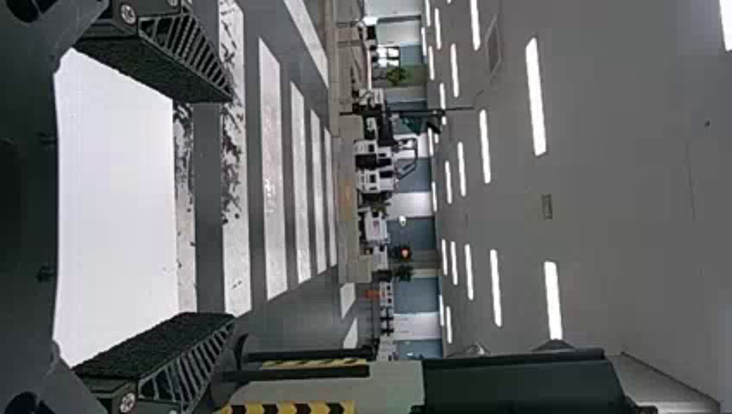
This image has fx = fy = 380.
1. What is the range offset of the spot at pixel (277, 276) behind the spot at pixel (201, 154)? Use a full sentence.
Depth-wise, the spot at pixel (277, 276) exceeds the spot at pixel (201, 154) by 1.17 metres.
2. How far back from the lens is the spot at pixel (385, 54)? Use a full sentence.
Along the camera's viewing axis, the spot at pixel (385, 54) is 13.14 metres out.
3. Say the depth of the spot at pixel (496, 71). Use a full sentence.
Seen from the camera, the spot at pixel (496, 71) lies at a depth of 5.56 metres.
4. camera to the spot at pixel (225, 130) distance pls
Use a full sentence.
From the viewpoint of this photo, the spot at pixel (225, 130) is 2.47 metres away.
